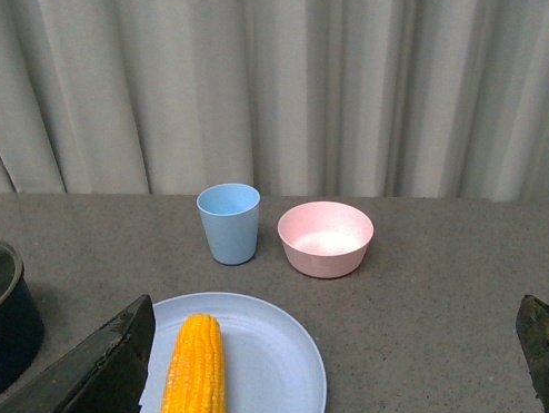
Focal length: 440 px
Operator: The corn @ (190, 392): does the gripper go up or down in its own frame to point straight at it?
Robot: down
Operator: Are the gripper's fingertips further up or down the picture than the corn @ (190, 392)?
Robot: up
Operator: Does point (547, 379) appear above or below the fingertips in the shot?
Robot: below
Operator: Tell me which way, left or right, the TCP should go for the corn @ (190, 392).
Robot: left
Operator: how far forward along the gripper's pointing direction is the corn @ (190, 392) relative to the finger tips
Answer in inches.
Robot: about 5.9 in
